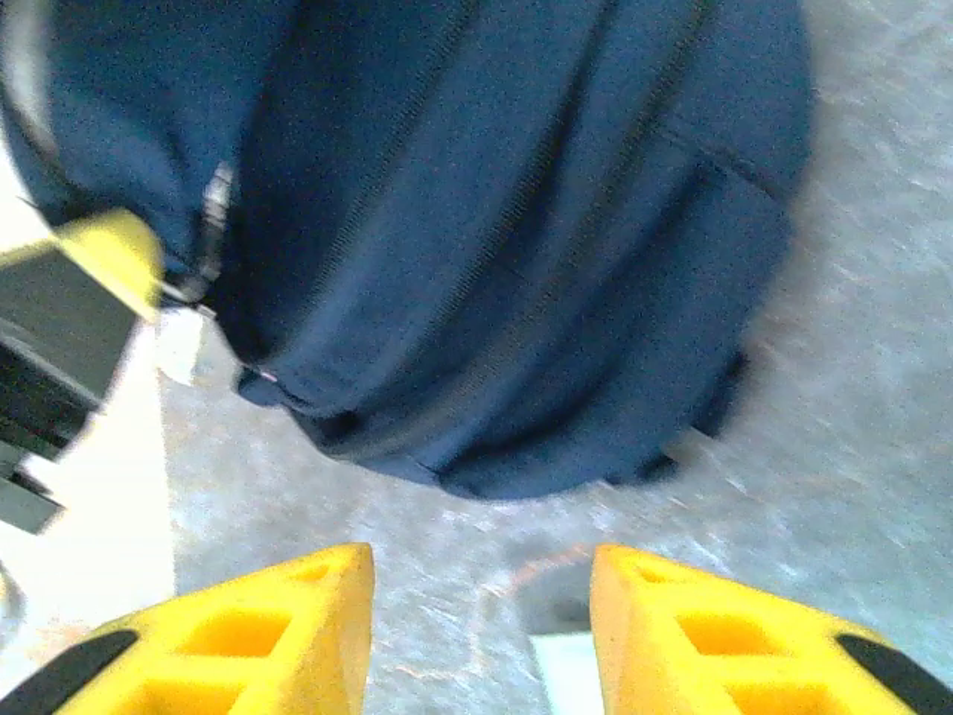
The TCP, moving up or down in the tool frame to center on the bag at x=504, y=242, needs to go two centimetres up.
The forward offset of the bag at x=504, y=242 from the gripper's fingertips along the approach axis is eleven centimetres.
